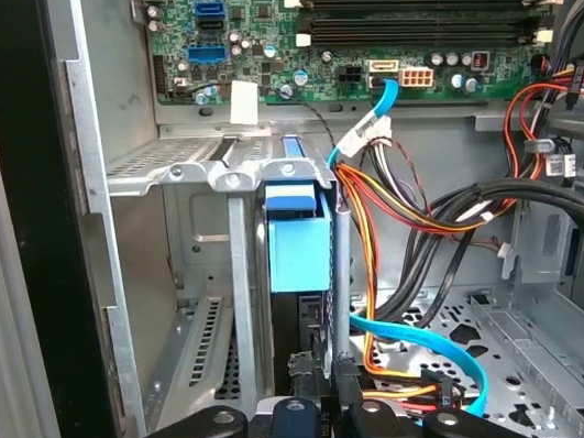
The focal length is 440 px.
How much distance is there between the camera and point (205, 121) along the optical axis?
11.20 inches

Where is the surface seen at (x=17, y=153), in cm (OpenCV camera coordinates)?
(-7.8, -1.9, 12.3)

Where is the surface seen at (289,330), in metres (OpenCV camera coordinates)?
(-0.001, 0.043, 0.169)

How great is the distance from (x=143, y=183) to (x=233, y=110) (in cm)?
8.8

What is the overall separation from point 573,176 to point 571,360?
0.112 m

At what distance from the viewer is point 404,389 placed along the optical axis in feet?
0.788

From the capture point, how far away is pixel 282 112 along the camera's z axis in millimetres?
284

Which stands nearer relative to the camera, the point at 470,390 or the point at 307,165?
the point at 307,165

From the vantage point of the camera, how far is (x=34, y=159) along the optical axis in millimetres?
123

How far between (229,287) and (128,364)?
0.172 m

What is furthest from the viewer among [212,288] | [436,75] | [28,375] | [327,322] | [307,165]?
[28,375]

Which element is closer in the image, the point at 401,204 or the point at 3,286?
the point at 401,204

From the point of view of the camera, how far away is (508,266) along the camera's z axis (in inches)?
10.66

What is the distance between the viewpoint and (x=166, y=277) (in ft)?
0.966

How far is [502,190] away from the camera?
24.8 centimetres

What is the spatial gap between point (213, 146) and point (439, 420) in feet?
0.578

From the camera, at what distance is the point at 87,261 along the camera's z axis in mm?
136

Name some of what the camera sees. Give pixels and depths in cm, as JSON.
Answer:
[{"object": "disk", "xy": [300, 241], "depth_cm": 15.3}]
